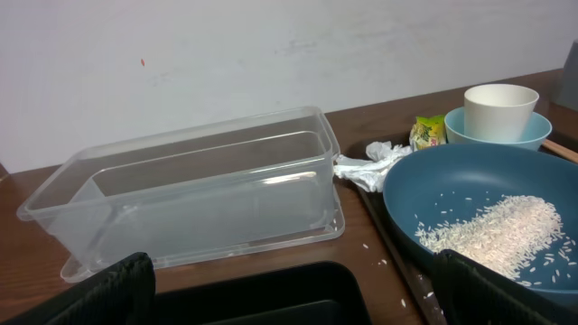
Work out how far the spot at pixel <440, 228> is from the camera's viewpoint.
Seen from the camera, the spot at pixel <440, 228> lies at a depth of 29.7 centimetres.
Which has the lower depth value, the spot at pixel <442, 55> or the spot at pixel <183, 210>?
Of the spot at pixel <442, 55> and the spot at pixel <183, 210>, nearest the camera position is the spot at pixel <183, 210>.
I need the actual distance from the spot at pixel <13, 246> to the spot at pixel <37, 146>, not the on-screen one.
The distance separating the spot at pixel <13, 246> and the spot at pixel <37, 146> is roughly 26.7 centimetres.
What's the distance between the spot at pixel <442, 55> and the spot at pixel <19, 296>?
The spot at pixel <19, 296> lies at a distance from the spot at pixel <442, 55> of about 76.4 centimetres.
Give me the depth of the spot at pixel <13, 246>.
The spot at pixel <13, 246> has a depth from the camera of 40.3 centimetres.
